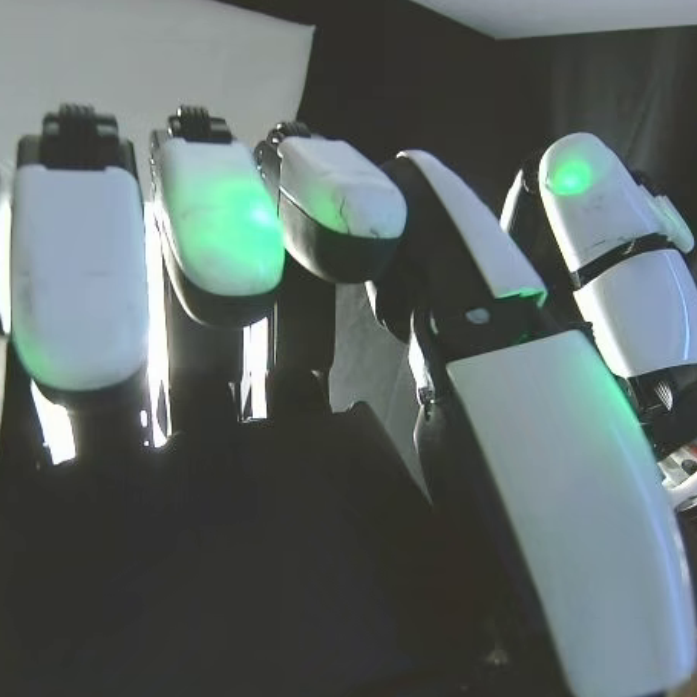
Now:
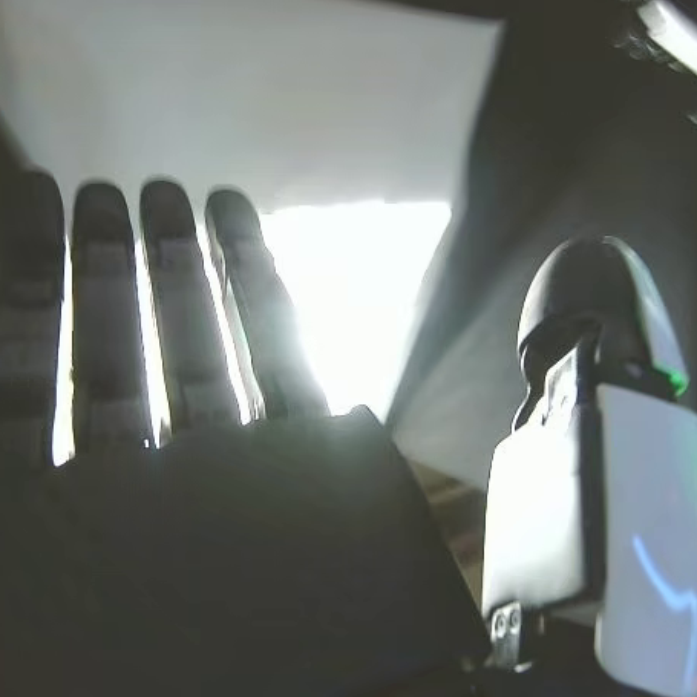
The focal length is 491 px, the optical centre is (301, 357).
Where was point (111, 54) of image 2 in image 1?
out of view
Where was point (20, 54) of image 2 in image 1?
out of view
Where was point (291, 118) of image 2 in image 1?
[117, 86]
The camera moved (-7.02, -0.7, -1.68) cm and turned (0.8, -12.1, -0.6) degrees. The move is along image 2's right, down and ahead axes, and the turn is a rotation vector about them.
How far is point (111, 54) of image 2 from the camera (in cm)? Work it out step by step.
Same point in image 1: out of view, so can't triangulate
Depth: about 44.6 cm
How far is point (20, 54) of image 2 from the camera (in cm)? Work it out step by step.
Same point in image 1: out of view, so can't triangulate
Depth: about 41.8 cm
